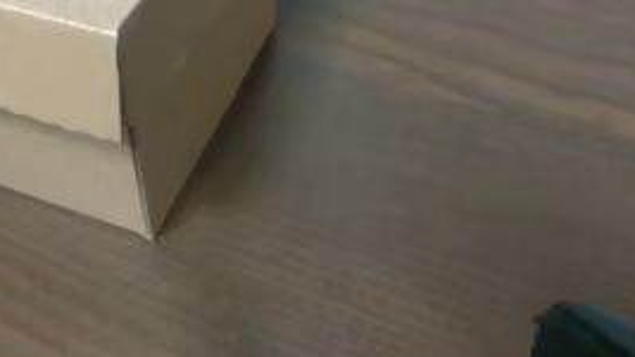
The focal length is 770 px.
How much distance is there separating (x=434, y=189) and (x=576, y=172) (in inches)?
2.13

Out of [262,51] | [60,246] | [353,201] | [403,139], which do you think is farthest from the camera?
[262,51]

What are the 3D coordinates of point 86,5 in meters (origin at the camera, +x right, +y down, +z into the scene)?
(-0.064, -0.048, 0.204)

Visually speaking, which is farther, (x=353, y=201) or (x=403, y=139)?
(x=403, y=139)

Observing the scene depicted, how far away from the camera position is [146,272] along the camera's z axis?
0.892 feet

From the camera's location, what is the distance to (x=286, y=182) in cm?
30.4

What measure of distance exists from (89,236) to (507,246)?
148mm

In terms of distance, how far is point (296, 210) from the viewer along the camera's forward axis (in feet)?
0.971

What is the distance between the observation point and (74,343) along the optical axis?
0.827 feet

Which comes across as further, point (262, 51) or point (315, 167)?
point (262, 51)

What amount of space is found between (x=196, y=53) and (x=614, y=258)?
158 mm

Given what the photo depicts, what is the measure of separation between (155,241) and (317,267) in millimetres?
58

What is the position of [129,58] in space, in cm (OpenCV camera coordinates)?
(-5.3, -3.4, 21.1)

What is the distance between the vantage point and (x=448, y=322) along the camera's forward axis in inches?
10.62

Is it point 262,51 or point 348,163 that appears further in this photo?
point 262,51

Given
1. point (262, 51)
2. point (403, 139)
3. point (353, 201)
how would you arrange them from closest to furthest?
1. point (353, 201)
2. point (403, 139)
3. point (262, 51)

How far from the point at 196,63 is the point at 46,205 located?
82mm

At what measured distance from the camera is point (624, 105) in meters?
0.342

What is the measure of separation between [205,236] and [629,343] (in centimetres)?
20.9

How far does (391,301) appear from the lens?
273 mm

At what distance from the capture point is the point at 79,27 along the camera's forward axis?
199mm

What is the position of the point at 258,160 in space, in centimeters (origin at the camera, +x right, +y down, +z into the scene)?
(-2.4, -0.7, 31.0)

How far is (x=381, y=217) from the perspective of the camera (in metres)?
0.296
